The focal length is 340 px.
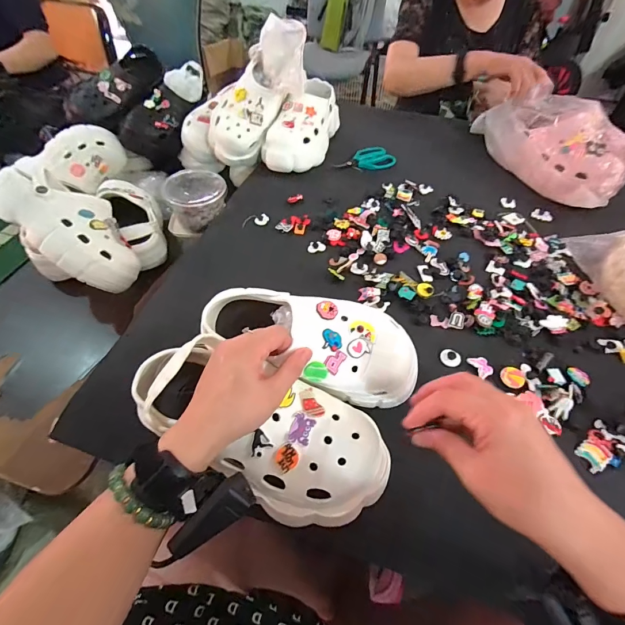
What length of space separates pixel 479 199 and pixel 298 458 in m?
0.617

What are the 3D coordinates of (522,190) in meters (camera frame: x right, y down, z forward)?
(0.414, -0.240, 0.672)

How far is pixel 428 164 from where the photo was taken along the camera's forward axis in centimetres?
75.6

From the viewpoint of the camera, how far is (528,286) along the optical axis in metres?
0.512

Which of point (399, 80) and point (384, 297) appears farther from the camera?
point (399, 80)

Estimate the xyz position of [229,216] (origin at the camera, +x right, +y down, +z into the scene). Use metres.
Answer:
(-0.155, -0.181, 0.638)

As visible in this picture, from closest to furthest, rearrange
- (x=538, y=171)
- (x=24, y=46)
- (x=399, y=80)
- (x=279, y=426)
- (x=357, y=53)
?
(x=279, y=426), (x=538, y=171), (x=399, y=80), (x=24, y=46), (x=357, y=53)

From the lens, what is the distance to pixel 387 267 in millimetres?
555

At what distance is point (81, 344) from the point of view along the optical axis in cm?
59.9

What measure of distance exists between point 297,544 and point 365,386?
1.727ft

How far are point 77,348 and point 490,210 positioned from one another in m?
0.802

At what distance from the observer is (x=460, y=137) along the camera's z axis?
809mm

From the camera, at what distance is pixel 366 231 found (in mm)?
574

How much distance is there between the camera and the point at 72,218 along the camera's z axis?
1.772ft

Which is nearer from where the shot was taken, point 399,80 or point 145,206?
point 145,206

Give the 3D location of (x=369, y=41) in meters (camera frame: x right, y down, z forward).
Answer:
(0.337, -1.596, 2.006)

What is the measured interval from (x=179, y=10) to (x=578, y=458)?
2.113 m

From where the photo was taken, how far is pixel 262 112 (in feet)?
2.265

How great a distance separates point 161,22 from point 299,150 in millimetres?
1462

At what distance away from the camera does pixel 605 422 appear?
0.394 metres

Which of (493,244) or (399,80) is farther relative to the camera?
(399,80)

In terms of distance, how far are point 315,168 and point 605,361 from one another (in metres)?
0.606

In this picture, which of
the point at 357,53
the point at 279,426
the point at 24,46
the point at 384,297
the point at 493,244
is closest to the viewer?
the point at 279,426
